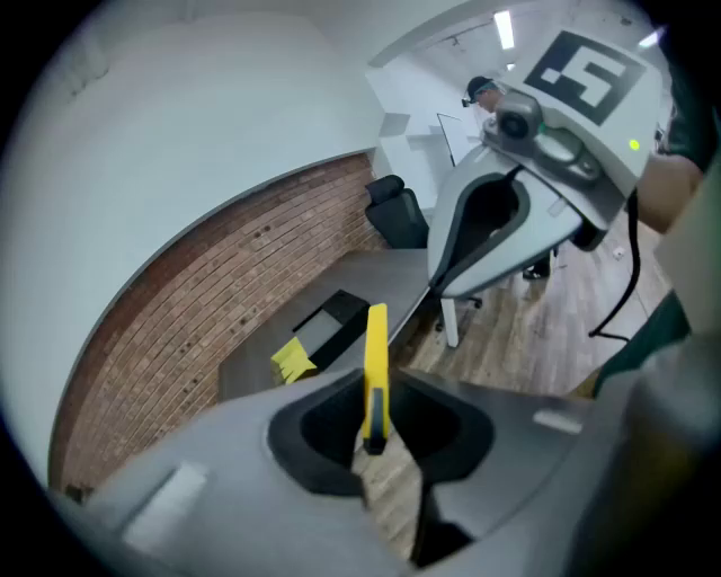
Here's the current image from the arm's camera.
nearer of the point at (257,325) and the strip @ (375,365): the strip @ (375,365)
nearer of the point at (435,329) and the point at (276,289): the point at (276,289)
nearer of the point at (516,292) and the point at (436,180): the point at (516,292)
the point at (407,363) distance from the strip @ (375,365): 1.166 m
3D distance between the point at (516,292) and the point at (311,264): 1.618 m
